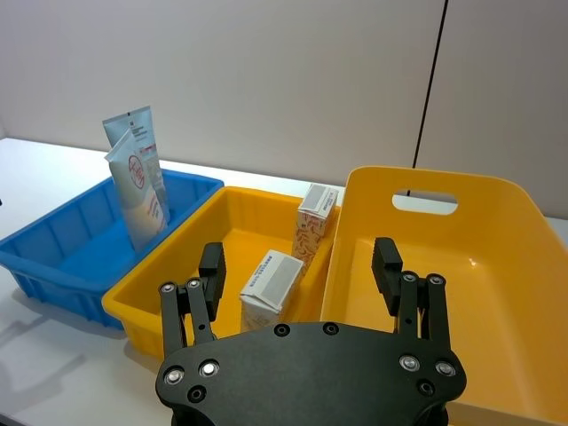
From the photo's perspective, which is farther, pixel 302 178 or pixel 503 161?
pixel 302 178

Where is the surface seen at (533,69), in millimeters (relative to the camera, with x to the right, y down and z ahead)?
(313, -178, 434)

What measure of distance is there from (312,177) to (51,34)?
1.815 ft

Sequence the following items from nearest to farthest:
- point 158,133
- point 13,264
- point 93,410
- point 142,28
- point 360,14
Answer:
point 93,410, point 13,264, point 360,14, point 142,28, point 158,133

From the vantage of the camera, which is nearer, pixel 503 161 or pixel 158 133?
pixel 503 161

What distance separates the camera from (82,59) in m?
0.650

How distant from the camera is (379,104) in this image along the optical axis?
52.5 cm

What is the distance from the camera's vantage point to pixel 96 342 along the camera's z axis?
35.8 centimetres

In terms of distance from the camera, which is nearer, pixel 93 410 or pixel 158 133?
pixel 93 410

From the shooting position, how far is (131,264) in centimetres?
34.7

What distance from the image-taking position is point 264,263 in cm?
28.1

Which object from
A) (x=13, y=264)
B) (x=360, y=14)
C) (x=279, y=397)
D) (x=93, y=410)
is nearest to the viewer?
(x=279, y=397)

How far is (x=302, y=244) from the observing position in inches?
15.94

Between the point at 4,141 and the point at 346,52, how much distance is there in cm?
81.2

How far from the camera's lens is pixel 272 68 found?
548 mm

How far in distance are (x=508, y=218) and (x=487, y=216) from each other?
23mm

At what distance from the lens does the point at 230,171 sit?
0.684 meters

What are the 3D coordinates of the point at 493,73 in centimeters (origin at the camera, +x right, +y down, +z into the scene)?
(27.2, -18.1, 45.2)

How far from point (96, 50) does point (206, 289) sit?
2.141 ft

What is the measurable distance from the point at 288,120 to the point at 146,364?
0.418 meters

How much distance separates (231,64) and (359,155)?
25.9cm

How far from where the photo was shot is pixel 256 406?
99 mm

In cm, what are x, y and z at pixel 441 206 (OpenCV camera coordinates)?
(25.7, -0.8, 57.3)
